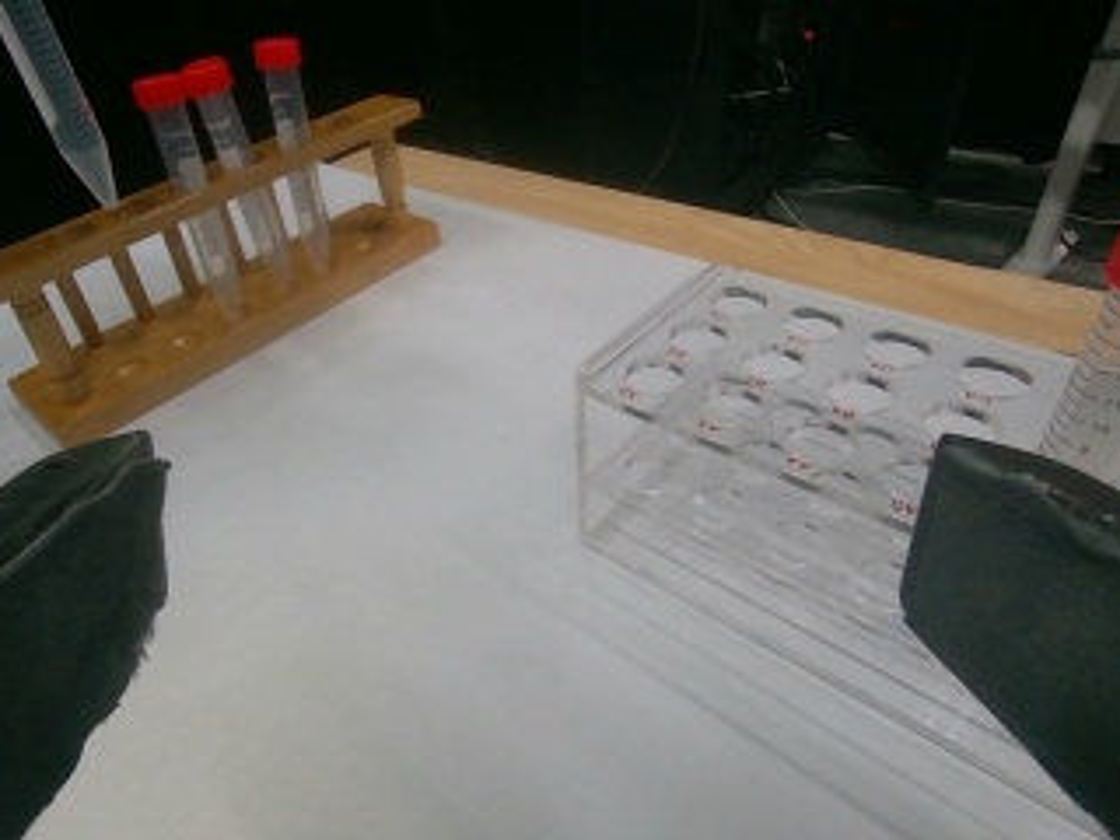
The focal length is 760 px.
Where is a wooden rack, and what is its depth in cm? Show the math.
Pixel: (96, 379)
Edges: (189, 194), (254, 353)
Size in pixels = sqrt((254 - 189)**2 + (353 - 194)**2) = 172 px
True size ~ 8.3 cm
Depth = focal length * true size / size in pixels = 760 * 8.3 / 172 = 36.7 cm
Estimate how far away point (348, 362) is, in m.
0.375
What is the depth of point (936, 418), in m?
0.192
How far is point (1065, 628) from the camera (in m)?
0.070
